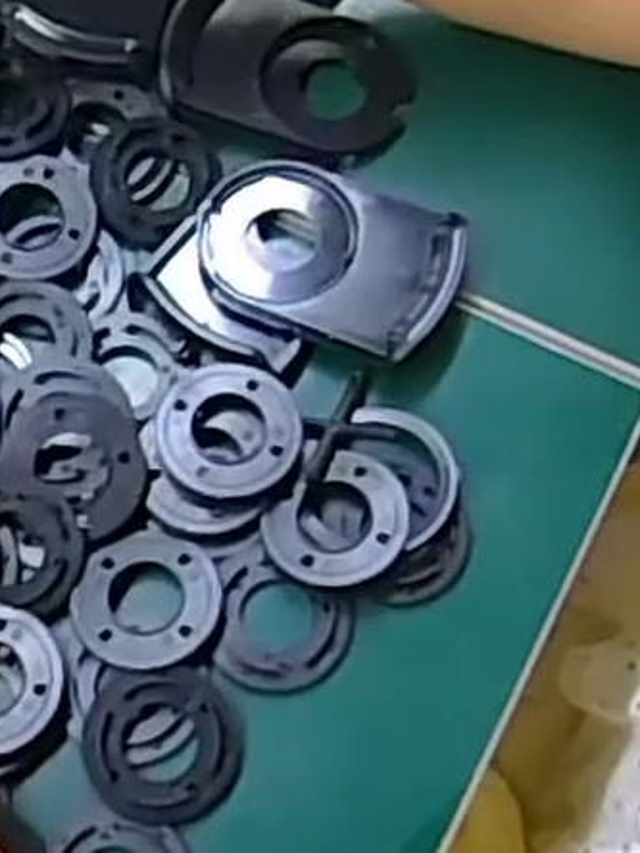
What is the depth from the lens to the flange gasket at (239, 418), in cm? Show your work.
Opposite edges: (149, 431), (303, 431)
Real size across the line of sight ≈ 4.7 cm
Size in pixels = 303 − 149 = 154 px
Focal length ≈ 1340 px
Depth = focal length × real size / size in pixels = 1340 × 4.7 / 154 = 40.9 cm
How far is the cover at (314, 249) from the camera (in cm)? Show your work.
Opposite edges: (197, 214), (454, 299)
Real size across the line of sight ≈ 8.8 cm
Size in pixels = √((454 − 197)² + (299 − 214)²) = 271 px
Depth = focal length × real size / size in pixels = 1340 × 8.8 / 271 = 43.5 cm
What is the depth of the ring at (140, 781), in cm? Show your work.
Opposite edges: (81, 747), (243, 747)
Real size across the line of sight ≈ 4.7 cm
Size in pixels = 243 − 81 = 162 px
Depth = focal length × real size / size in pixels = 1340 × 4.7 / 162 = 38.9 cm
